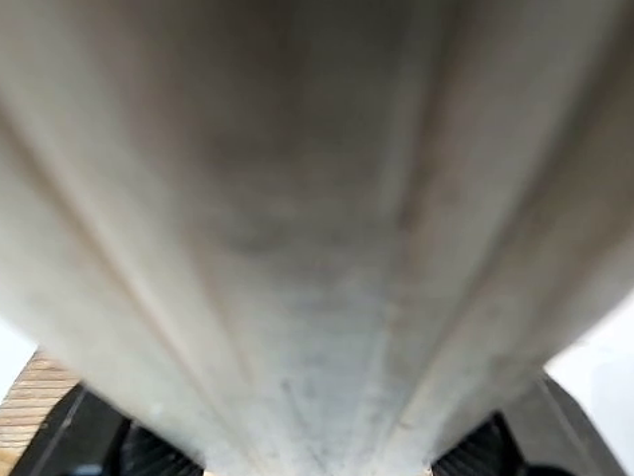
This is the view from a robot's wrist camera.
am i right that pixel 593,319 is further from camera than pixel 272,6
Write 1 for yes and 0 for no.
1
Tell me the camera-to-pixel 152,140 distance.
~36 millimeters
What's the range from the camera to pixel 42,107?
~35 millimeters
